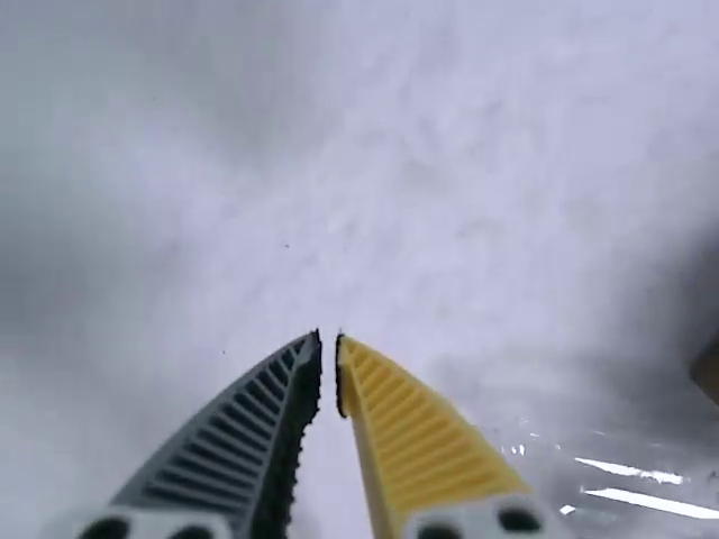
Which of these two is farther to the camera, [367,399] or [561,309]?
[561,309]

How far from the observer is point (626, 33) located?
0.153 m

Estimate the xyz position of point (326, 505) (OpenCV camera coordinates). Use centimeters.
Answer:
(-1.4, 9.8, 21.1)

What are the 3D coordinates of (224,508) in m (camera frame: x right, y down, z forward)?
(-0.021, 0.037, 0.079)

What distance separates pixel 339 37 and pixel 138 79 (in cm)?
6.2

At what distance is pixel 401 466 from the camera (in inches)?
3.63

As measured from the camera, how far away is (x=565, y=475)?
20.9cm

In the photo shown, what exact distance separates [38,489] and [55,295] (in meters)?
0.088

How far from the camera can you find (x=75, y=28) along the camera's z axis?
148 mm

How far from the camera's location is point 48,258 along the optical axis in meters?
0.171

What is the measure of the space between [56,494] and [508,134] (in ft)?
0.726

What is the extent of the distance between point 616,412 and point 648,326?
0.124 ft

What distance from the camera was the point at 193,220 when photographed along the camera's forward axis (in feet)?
0.552

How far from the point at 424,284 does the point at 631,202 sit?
74 mm

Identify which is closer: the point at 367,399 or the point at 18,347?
the point at 367,399

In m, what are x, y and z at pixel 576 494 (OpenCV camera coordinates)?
(0.090, 0.094, 0.213)

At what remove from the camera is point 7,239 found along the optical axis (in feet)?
0.553

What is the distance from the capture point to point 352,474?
20.6 centimetres

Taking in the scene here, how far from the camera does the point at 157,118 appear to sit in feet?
0.515

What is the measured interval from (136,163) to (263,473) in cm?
11.5

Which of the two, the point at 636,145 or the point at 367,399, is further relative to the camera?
the point at 636,145
